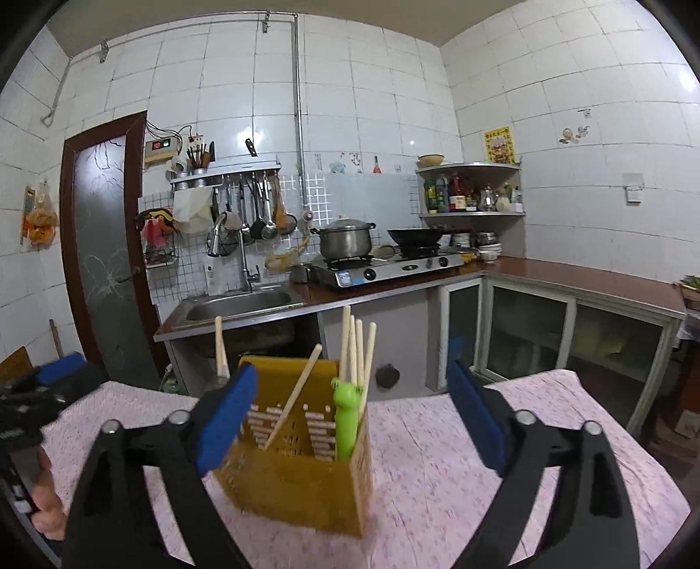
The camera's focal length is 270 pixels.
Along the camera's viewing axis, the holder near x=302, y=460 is 16.1 cm out.
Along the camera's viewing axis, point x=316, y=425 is 24.1 cm out.
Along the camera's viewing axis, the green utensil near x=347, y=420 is 16.7 cm out.
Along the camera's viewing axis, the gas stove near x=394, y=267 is 116.2 cm out.
